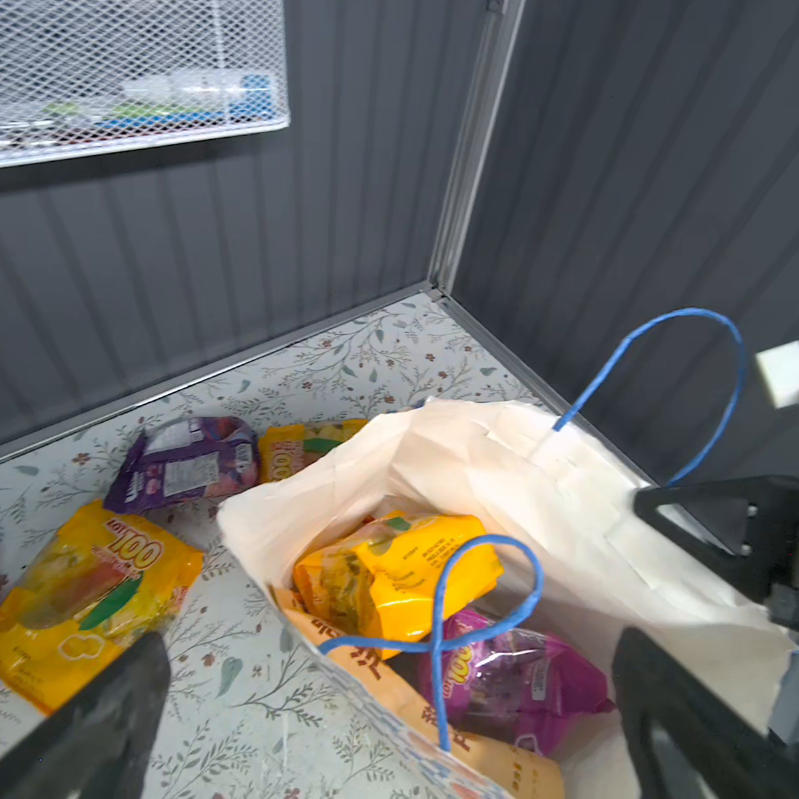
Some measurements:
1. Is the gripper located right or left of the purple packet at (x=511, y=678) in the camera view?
left
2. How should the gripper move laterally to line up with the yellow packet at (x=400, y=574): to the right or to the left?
right
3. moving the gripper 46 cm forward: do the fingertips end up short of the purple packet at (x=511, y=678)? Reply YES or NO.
NO
